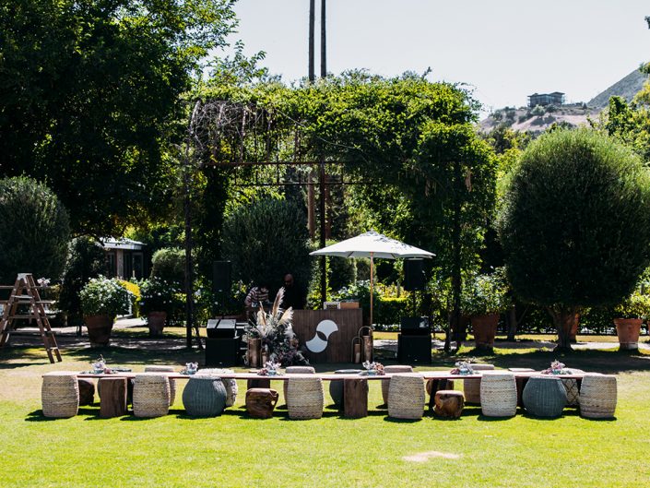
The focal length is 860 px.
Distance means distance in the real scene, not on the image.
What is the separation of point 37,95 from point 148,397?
10.8 m

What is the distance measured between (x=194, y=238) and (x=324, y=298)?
3.36 m

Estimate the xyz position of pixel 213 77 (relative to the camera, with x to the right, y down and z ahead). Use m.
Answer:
(-2.94, -4.37, 22.78)

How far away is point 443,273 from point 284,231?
11.5ft

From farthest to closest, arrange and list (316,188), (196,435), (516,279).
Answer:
(316,188) → (516,279) → (196,435)

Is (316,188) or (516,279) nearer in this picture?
(516,279)

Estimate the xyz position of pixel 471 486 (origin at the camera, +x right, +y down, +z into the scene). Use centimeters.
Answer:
(108, 179, 639)

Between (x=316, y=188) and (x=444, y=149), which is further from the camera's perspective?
(x=316, y=188)

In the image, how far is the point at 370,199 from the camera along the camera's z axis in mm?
20422

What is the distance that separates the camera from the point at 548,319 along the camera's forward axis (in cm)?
2266

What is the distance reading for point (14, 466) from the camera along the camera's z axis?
716 centimetres

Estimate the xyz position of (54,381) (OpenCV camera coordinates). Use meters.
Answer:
(-2.98, 1.52, 9.54)

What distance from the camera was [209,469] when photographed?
22.9ft

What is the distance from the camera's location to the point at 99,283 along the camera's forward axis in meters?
18.0

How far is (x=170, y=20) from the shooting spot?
21312mm

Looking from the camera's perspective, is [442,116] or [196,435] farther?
[442,116]

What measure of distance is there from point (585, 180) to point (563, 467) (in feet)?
33.5

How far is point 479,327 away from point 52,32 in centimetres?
1076

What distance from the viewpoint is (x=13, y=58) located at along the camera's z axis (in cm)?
1761

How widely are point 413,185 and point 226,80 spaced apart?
711cm

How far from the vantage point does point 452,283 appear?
17594 millimetres

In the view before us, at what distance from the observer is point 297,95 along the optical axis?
1912 cm

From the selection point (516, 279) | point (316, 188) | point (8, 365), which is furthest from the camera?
point (316, 188)
